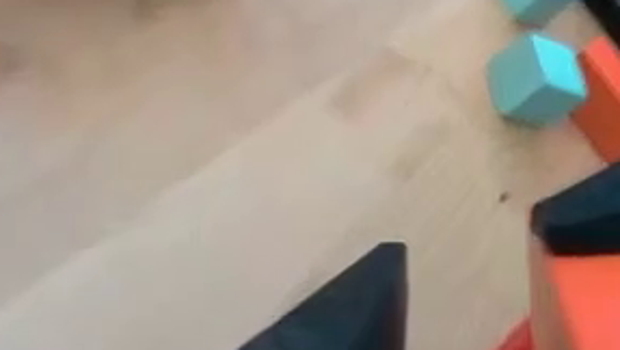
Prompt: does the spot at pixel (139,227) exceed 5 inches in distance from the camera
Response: Yes.

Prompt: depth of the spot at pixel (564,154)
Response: The depth is 13 inches.

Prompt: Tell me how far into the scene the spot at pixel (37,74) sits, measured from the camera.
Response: Maybe 8 inches.

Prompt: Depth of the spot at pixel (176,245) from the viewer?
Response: The camera is 8 inches from the spot at pixel (176,245).

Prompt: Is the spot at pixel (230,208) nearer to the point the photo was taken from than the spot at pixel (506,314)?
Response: Yes.

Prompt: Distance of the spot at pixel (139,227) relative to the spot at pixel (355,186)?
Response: Estimated: 3 inches.

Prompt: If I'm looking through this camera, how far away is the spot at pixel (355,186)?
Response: About 10 inches from the camera.

